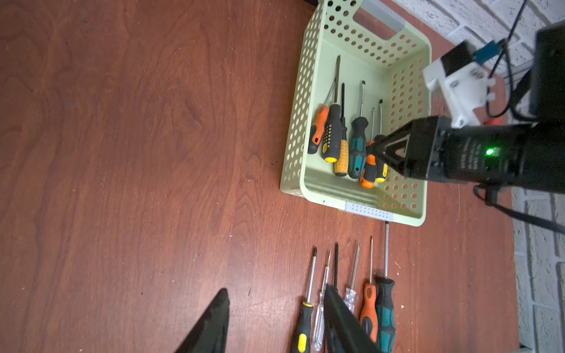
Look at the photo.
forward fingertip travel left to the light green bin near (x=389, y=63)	374 millimetres.
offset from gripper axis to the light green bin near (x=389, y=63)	Right 214 millimetres / up 103 millimetres.
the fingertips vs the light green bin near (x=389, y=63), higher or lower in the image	Lower.
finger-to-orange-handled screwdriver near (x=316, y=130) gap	251 millimetres.
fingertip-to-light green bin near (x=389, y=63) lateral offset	Right 214 millimetres.
